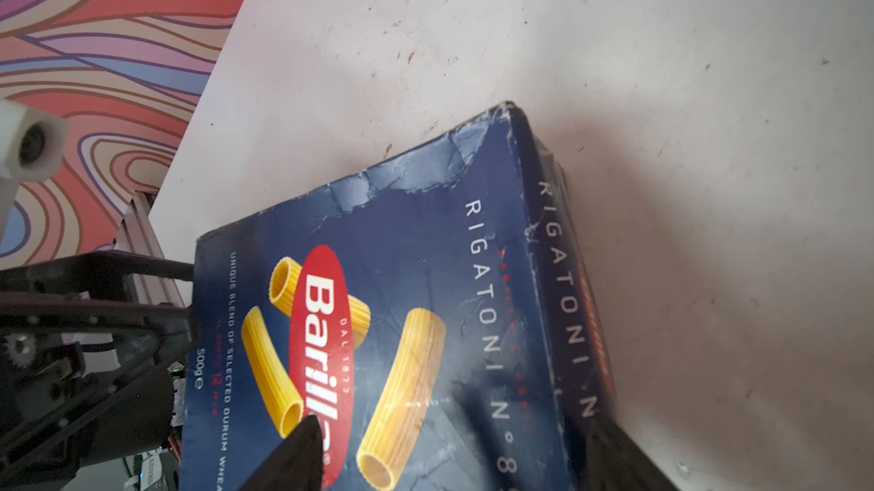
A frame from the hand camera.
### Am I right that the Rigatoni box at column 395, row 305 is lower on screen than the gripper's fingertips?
No.

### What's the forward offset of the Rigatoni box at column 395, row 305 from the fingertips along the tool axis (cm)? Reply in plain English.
Roughly 4.6cm ahead of the tips.

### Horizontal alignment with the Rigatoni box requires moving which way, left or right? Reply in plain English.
My answer: left.

